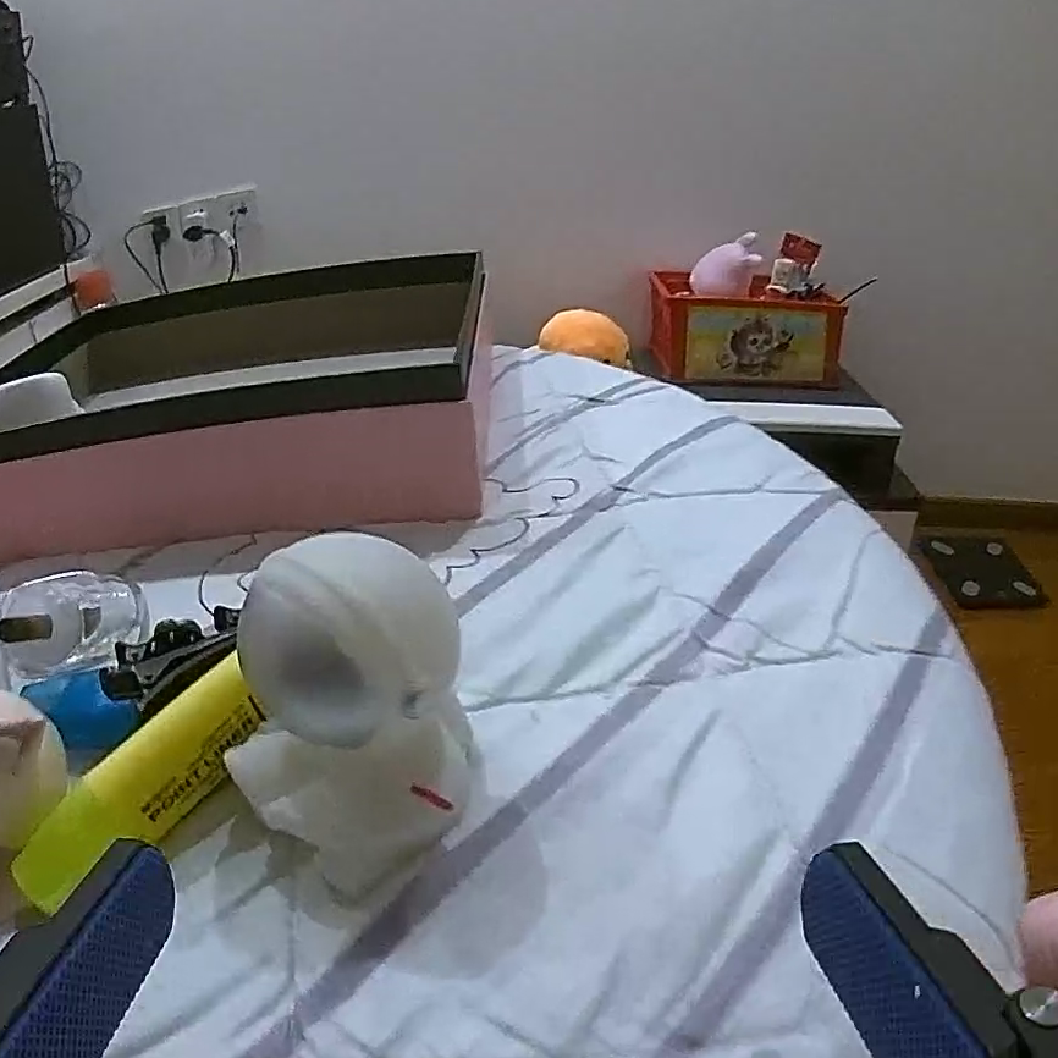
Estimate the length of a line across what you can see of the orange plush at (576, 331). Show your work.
Actual size ≈ 13.1 cm
Opposite edges: (545, 324), (628, 343)
Size in pixels = sqrt((628 - 545)^2 + (343 - 324)^2) = 85 px
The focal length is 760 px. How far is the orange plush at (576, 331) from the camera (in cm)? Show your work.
Distance from the camera = focal length * actual size / size in pixels = 760 * 13.1 / 85 = 117.1 cm
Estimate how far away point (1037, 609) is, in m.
1.265
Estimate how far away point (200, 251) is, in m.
1.240
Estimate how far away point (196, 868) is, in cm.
15.5
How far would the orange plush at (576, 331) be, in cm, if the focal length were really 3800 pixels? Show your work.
Distance from the camera = focal length * actual size / size in pixels = 3800 * 13.1 / 85 = 585.6 cm
